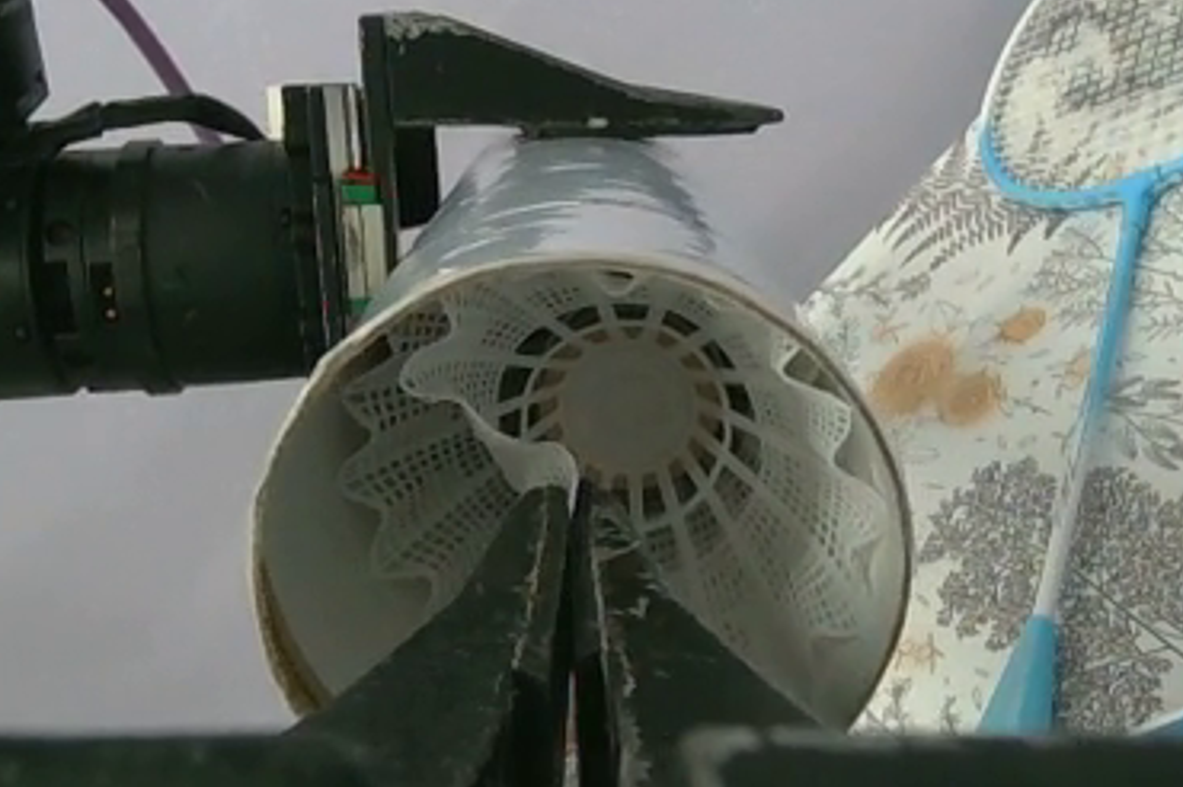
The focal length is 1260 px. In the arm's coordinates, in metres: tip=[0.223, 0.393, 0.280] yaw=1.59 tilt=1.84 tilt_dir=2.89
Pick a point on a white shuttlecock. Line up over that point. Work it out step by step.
White shuttlecock: pixel (647, 401)
Going straight down, the gripper lands at: (563, 528)
Offset right in the picture ≈ 0.015 m
Offset up in the picture ≈ 0.011 m
Picture right, in the arm's axes = (cos(yaw), sin(yaw)) = (cos(1.59), sin(1.59)) = (-0.019, 1.000)
Picture up, in the arm's axes = (-sin(yaw), cos(yaw)) = (-1.000, -0.019)
Move = offset right * picture right + offset up * picture up = 0.015 * (-0.019, 1.000) + 0.011 * (-1.000, -0.019) = (-0.011, 0.015) m
Target = tip + move = (0.223, 0.393) + (-0.011, 0.015) = (0.212, 0.408) m
Length of the move = sqrt((-0.011)^2 + 0.015^2) = 0.019 m
Already lined up (within 0.02 m)? 0.019 < 0.02, so yes
